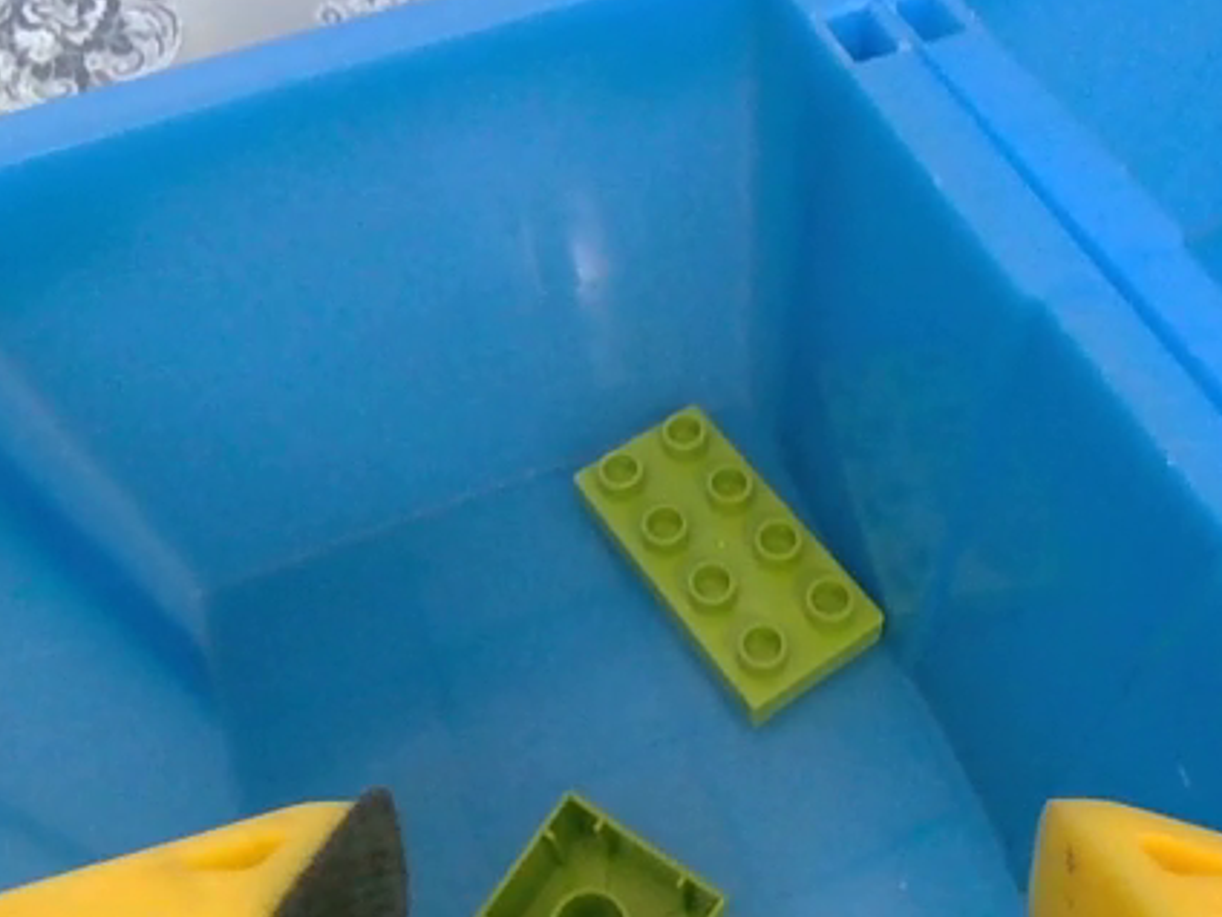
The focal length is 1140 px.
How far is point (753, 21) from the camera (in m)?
0.18
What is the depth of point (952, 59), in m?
0.15
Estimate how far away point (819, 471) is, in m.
0.23
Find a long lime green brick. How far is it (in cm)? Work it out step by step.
Location: (770, 609)
Opposite edges: (664, 605), (787, 509)
Size in the image = √((787 − 664)² + (605 − 509)²) = 156 px
Physical size ≈ 3.1 cm
Distance from the camera = focal length × physical size / size in the image = 1140 × 3.1 / 156 = 22.7 cm
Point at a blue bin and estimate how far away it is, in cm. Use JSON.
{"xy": [200, 382], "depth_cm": 19.1}
